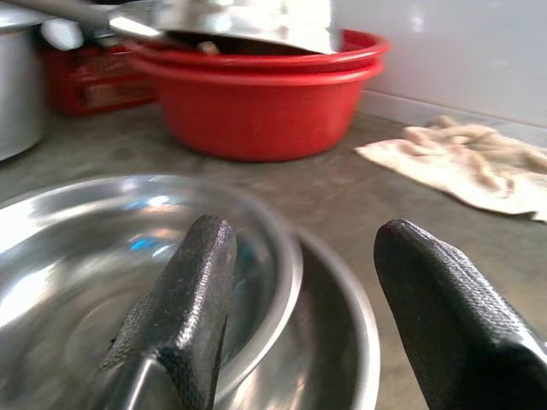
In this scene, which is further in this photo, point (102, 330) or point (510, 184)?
point (510, 184)

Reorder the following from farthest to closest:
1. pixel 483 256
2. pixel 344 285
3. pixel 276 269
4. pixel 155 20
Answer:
pixel 155 20 → pixel 483 256 → pixel 344 285 → pixel 276 269

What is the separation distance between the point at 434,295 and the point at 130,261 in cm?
16.9

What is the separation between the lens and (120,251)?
7.59 inches

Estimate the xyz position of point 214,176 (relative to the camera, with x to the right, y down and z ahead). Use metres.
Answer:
(-0.058, -0.023, 0.331)

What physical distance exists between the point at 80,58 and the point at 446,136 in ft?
1.498

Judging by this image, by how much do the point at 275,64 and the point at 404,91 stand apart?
274 mm

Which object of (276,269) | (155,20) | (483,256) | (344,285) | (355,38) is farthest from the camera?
(355,38)

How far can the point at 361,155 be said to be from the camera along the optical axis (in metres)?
0.391

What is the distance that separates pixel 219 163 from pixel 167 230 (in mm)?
170

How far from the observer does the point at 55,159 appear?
347mm

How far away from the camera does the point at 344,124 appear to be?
0.379 m

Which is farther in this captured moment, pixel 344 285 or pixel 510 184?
pixel 510 184

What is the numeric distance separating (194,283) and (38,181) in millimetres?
313

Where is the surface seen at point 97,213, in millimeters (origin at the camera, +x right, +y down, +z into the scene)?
(-98, 8, 191)

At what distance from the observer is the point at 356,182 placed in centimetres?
33.6

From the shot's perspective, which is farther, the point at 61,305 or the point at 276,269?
the point at 61,305

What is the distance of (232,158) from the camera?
35.8cm

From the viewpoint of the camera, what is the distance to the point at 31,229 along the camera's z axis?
17.4 cm

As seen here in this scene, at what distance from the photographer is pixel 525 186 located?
1.074ft

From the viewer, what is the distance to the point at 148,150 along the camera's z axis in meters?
0.376

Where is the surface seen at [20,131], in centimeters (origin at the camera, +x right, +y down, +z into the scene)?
(-24.5, -6.6, 33.3)

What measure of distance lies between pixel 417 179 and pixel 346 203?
0.093m
